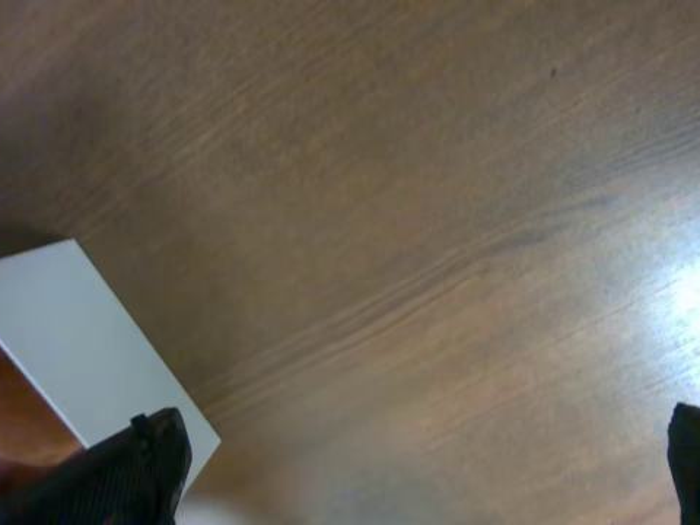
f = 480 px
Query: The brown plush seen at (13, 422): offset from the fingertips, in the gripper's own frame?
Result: Left by 26.0 centimeters, down by 14.9 centimeters, forward by 15.8 centimeters
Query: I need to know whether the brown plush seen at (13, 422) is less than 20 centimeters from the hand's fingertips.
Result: No
